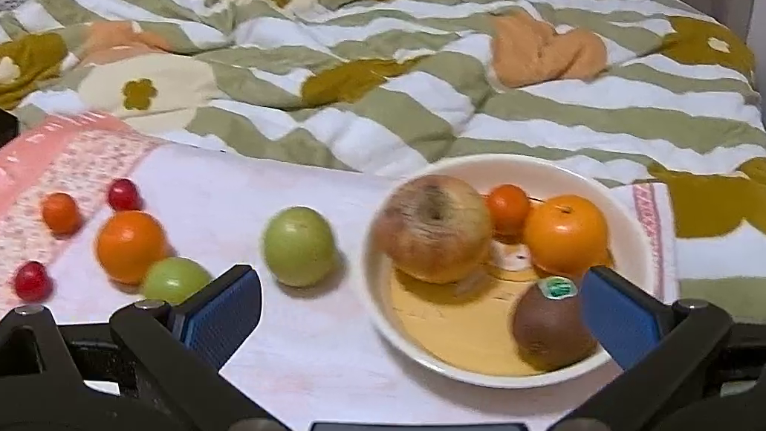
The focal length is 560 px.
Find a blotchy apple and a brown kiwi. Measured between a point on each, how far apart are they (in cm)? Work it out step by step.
Blotchy apple: pixel (432, 229), depth ~ 33.8 cm
Brown kiwi: pixel (551, 336), depth ~ 29.7 cm
Gap in the image plane ~ 8.8 cm
Depth gap = 33.8 - 29.7 = 4.1 cm
Total distance = sqrt(gap in the image plane**2 + depth gap**2) = sqrt(8.8**2 + 4.1**2) = 9.7 cm
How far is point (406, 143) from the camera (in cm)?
76.4
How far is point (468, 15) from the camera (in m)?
1.095
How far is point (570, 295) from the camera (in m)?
0.307
